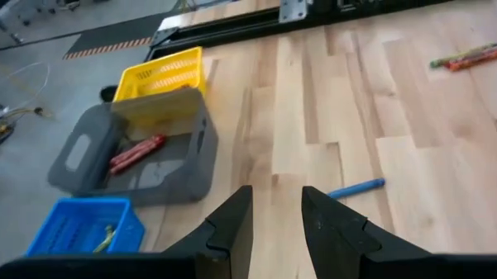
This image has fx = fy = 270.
Query: Turn this picture through a half turn: is the blue crayon then on the right or left of it?
Result: Left.
Query: To push the blue crayon aside, should the gripper travel along the left or right part of the frame?
Result: Right.
